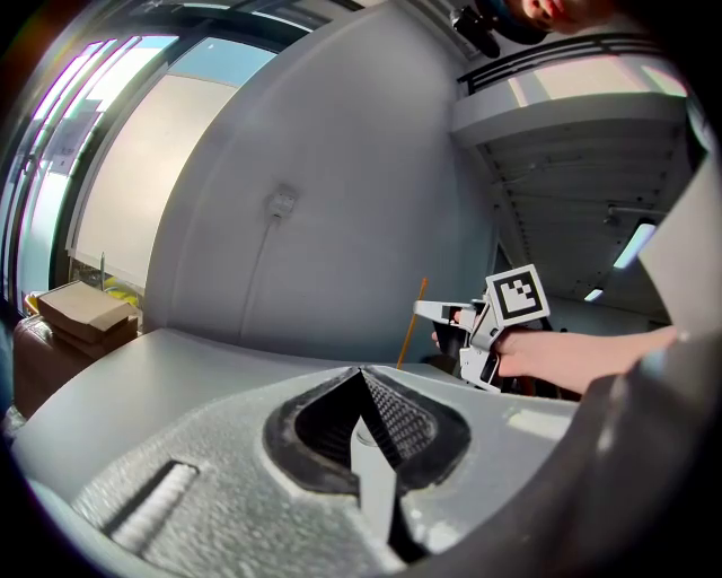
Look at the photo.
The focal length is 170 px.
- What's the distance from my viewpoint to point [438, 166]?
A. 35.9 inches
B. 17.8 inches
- A
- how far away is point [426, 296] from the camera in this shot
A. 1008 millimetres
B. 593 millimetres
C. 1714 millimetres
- A
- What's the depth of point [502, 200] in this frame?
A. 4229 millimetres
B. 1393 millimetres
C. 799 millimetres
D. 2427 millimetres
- B
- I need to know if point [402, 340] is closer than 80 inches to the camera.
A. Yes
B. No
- A
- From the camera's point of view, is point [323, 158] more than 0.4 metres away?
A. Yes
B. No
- A
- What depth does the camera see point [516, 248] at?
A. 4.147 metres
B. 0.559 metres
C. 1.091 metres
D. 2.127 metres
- D
